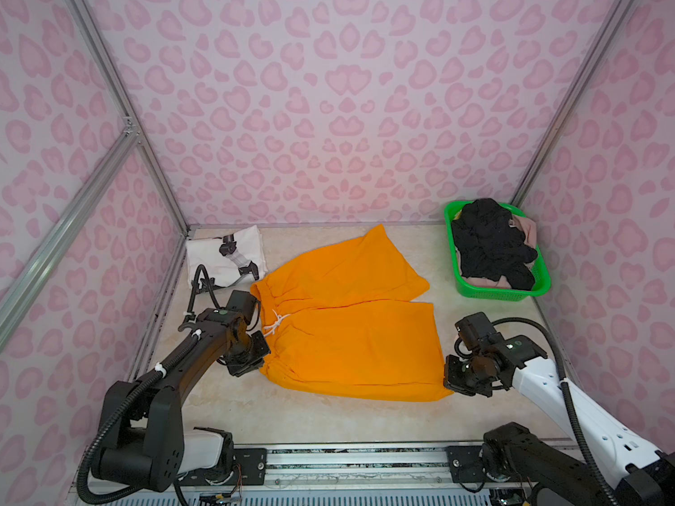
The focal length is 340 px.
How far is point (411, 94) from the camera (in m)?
0.92
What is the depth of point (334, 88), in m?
0.91
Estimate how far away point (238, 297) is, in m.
0.73
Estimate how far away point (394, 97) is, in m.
0.93
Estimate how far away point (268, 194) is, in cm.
116.0
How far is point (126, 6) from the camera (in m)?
0.76
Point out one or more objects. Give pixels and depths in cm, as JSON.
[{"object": "black garment in basket", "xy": [490, 248], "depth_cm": 102.0}, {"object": "pink beige garment", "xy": [529, 227], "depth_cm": 105.5}]
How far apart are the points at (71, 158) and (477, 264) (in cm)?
108.6
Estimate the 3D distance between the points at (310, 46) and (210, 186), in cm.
54.7
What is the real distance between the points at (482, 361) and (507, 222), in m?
0.61
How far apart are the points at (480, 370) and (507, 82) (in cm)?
74.4
